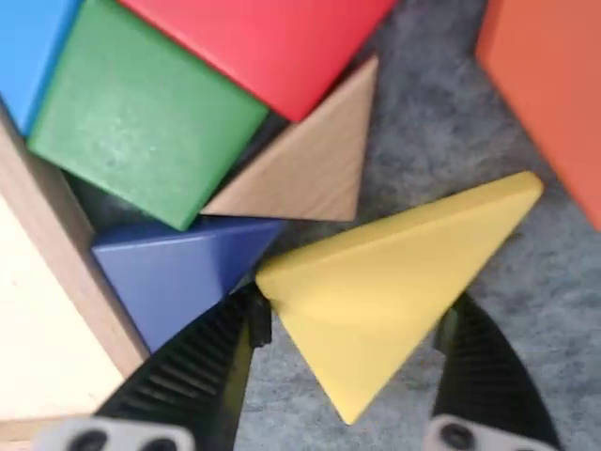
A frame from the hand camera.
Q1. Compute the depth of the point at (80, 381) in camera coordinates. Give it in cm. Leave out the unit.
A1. 14.0

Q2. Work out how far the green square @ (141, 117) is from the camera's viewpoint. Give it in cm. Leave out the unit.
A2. 8.9

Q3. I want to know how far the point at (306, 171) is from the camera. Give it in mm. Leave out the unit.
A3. 95

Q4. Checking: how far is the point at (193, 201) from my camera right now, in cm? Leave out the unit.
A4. 9.9

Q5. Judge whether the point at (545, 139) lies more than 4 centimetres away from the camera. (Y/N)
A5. Y

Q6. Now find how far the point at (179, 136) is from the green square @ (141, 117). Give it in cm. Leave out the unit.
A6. 0.8

